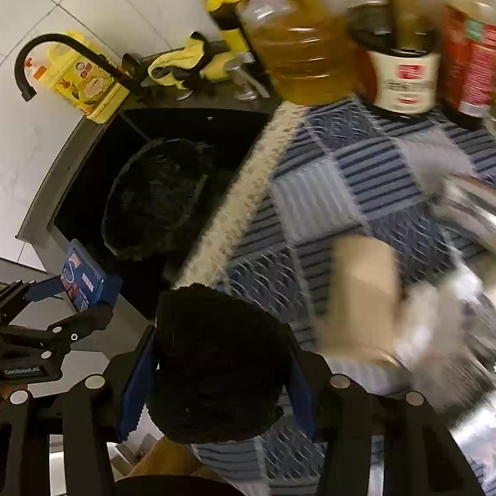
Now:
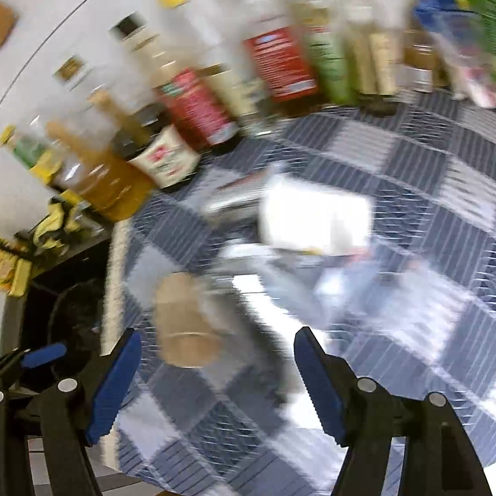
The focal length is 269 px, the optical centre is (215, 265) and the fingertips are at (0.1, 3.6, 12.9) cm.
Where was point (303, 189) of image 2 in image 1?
out of view
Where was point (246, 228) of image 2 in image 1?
[463, 240]
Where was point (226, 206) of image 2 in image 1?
[467, 207]
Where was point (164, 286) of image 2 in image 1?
[367, 255]
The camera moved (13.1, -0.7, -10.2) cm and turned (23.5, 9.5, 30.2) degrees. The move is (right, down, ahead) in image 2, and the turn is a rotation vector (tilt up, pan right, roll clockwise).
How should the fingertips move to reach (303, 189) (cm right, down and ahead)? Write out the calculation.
Match in image 1: out of view, so can't triangulate
Estimated depth ≈ 22.3 cm
Right of the camera ≈ 7.8 cm
Down from the camera ≈ -6.7 cm
Offset = (right, down, depth) − fingertips = (7.8, -6.7, 22.3) − (0.1, 3.6, 12.9) = (7.7, -10.3, 9.4) cm
Between the fingers? no
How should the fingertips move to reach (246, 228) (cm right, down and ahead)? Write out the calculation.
Match in image 1: (463, 240)
Lens distortion: too large to triangulate
Estimated depth ≈ 31.6 cm
Right of the camera = (x − centre x) × depth ÷ focal length = (246 − 215) × 31.6 ÷ 269 = 3.6 cm
Down from the camera = (y − centre y) × depth ÷ focal length = (228 − 265) × 31.6 ÷ 269 = -4.3 cm
Offset = (right, down, depth) − fingertips = (3.6, -4.3, 31.6) − (0.1, 3.6, 12.9) = (3.5, -7.9, 18.7) cm
Between the fingers? no
